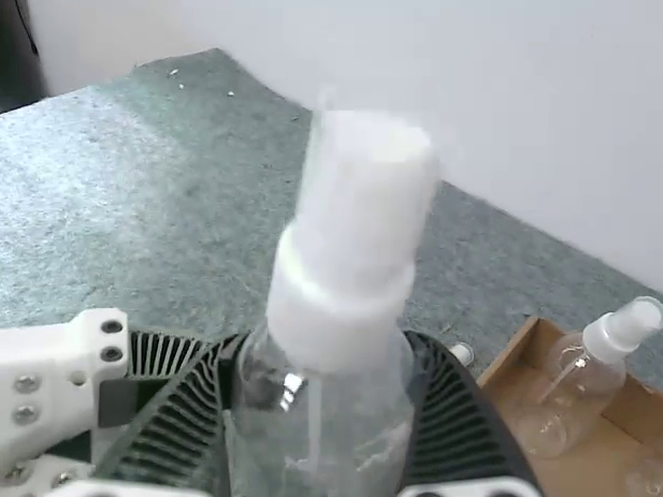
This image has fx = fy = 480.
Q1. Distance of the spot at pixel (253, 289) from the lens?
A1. I'd say 38.6 cm.

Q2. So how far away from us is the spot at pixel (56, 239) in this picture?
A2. 41.2 cm, roughly.

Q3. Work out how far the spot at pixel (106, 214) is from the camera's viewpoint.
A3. 43.4 cm or so.

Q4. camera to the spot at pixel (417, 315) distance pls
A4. About 40.3 cm from the camera.

